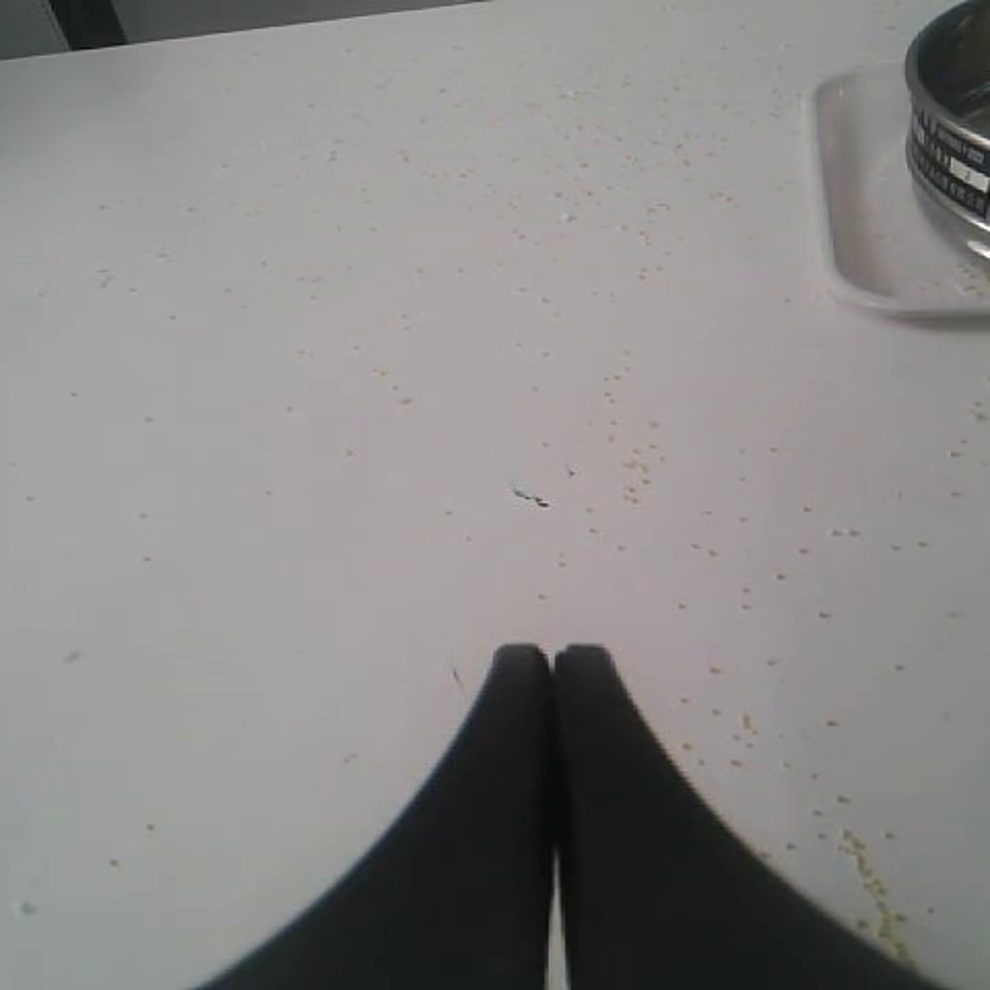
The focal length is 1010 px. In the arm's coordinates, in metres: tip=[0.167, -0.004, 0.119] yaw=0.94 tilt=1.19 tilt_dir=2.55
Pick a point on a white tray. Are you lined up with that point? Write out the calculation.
White tray: pixel (889, 262)
Spot straight below the gripper: below the picture
Error right in the picture ≈ 0.128 m
Error up in the picture ≈ 0.279 m
Picture right, in the arm's axes = (cos(yaw), sin(yaw)) = (cos(0.94), sin(0.94)) = (0.590, 0.808)
Picture up, in the arm's axes = (-sin(yaw), cos(yaw)) = (-0.808, 0.590)
Move = error right × picture right + error up × picture up = 0.128 × (0.590, 0.808) + 0.279 × (-0.808, 0.590) = (-0.150, 0.268) m
Target = tip + move = (0.167, -0.004) + (-0.150, 0.268) = (0.017, 0.264) m
Length of the move = √((-0.150)² + 0.268²) = 0.307 m
Lined up (within 0.02 m)? 0.307 ≥ 0.02, so no
